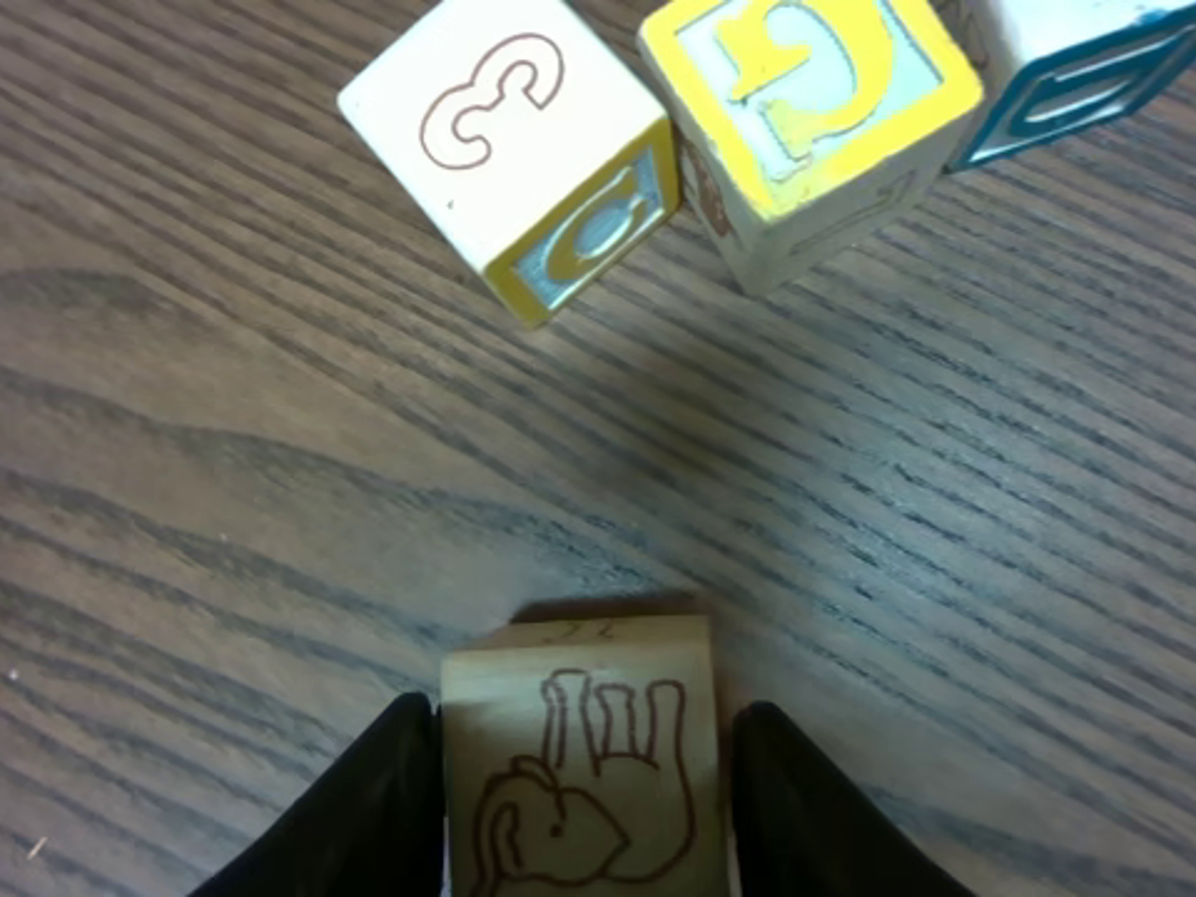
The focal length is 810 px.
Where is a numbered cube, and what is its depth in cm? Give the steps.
Position in the image: (499, 108)
Opposite edges: (428, 216), (614, 58)
Apparent size = √((614 − 428)² + (216 − 58)²) = 244 px
Physical size ≈ 2.8 cm
Distance from the camera = focal length × physical size ÷ apparent size = 810 × 2.8 ÷ 244 = 9.3 cm
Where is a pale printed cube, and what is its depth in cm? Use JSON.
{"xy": [1075, 58], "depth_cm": 9.1}
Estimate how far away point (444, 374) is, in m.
0.125
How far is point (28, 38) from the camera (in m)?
0.140
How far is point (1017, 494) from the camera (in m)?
0.113
